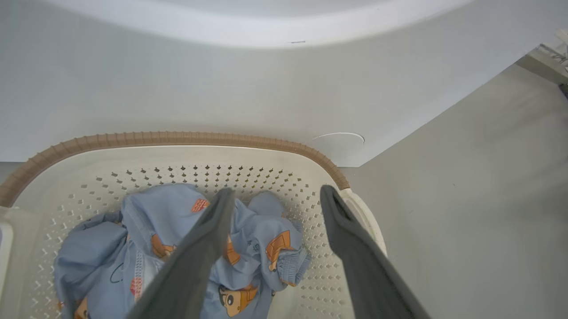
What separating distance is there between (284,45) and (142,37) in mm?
89

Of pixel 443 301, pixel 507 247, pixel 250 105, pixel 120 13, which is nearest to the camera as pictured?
pixel 120 13

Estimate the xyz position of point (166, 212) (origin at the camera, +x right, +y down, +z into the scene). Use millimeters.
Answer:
(-120, 59, 223)

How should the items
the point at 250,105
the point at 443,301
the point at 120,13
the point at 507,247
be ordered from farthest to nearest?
1. the point at 507,247
2. the point at 443,301
3. the point at 250,105
4. the point at 120,13

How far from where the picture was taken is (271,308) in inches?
10.36

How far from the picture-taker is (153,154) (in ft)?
0.664

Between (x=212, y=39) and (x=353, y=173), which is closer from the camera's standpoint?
(x=212, y=39)

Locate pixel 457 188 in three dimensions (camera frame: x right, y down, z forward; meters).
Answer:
(0.418, 0.082, 0.516)

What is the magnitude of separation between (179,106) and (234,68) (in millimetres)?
63

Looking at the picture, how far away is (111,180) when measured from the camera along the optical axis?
203mm

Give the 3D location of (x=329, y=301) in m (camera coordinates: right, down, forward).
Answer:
(0.049, 0.157, 0.230)

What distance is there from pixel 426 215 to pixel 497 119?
0.661 m

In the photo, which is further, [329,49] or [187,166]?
[187,166]

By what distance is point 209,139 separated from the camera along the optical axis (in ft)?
0.701

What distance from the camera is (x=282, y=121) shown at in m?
0.231

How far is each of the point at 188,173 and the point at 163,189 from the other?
3.1 cm

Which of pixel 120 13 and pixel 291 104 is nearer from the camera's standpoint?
pixel 120 13

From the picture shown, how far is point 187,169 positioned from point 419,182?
0.470 m

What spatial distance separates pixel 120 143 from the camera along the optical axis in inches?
7.22

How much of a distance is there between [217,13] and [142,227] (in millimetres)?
196

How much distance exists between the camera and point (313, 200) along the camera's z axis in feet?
0.879

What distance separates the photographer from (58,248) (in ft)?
0.580

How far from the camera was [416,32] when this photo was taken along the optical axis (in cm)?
15.3
